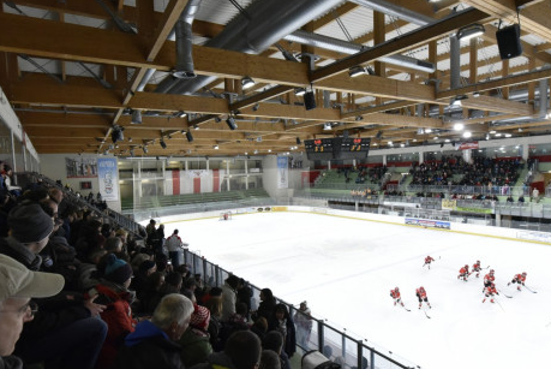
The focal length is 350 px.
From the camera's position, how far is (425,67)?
678 centimetres

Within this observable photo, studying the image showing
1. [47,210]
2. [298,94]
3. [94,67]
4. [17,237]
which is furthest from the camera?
[94,67]

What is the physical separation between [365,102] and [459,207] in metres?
9.63

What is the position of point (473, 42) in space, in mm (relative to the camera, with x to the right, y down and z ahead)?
(4198, -2992, 7442)

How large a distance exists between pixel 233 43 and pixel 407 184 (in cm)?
2731

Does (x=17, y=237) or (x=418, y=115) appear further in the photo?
(x=418, y=115)

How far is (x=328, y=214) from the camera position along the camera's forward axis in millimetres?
28554

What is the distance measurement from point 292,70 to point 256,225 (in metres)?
19.3

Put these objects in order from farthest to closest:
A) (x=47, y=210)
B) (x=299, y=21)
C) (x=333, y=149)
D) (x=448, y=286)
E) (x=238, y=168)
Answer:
(x=238, y=168)
(x=333, y=149)
(x=448, y=286)
(x=299, y=21)
(x=47, y=210)

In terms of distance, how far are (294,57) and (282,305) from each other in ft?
13.4

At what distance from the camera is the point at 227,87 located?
8.03 metres

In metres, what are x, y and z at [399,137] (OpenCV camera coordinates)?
(7.68, -2.88, 21.63)

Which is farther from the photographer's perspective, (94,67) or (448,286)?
(448,286)

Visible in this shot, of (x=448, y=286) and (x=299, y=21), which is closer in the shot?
(x=299, y=21)

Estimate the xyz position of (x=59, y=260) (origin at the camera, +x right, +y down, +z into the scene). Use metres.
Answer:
(-1.93, 0.68, 3.06)

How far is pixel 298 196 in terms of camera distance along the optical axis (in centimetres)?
3368

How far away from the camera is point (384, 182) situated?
31.6m

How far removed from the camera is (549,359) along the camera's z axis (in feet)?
22.4

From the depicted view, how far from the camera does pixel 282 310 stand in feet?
14.4

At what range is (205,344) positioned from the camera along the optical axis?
2.22 m

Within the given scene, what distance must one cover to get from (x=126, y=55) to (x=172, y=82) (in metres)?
3.37

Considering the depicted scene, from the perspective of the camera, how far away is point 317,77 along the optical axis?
603 centimetres

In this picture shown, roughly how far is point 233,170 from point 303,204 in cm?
982
